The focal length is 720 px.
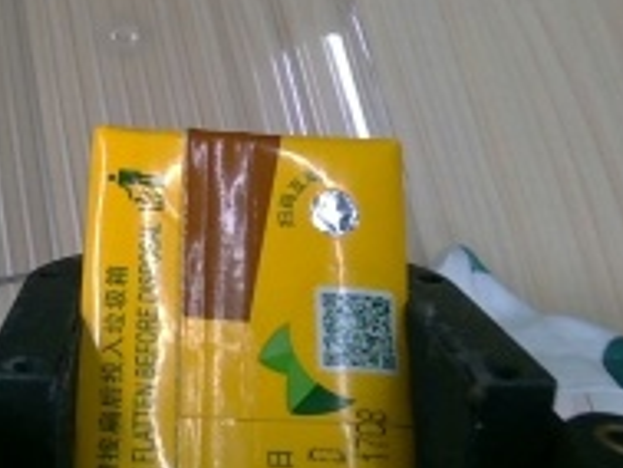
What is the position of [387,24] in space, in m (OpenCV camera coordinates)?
(0.035, -0.101, 0.366)

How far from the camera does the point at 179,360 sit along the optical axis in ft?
0.238

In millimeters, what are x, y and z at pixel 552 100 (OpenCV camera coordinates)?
(111, -63, 373)

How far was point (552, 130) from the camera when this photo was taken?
0.368 meters

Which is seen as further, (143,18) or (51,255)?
(143,18)

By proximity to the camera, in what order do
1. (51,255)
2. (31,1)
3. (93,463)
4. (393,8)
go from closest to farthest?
1. (93,463)
2. (51,255)
3. (31,1)
4. (393,8)

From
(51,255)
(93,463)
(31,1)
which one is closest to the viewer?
(93,463)

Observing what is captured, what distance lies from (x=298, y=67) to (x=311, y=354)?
0.287m

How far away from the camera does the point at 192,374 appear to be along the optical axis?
0.237 ft

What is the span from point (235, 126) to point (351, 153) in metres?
0.256

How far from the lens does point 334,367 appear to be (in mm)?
76

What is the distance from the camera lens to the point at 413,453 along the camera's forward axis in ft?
0.252

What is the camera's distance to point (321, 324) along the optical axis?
7.6 cm

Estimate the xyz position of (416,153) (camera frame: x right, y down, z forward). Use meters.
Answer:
(0.046, -0.037, 0.348)

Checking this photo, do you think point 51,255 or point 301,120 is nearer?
point 51,255

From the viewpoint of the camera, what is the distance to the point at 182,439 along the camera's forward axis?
0.232 ft

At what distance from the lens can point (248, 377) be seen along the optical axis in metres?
0.073

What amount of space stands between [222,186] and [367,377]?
25 mm

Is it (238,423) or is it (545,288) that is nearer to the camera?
(238,423)

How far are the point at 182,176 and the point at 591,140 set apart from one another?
32.7 cm

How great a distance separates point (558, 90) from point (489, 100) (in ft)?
0.116

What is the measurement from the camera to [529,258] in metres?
0.344
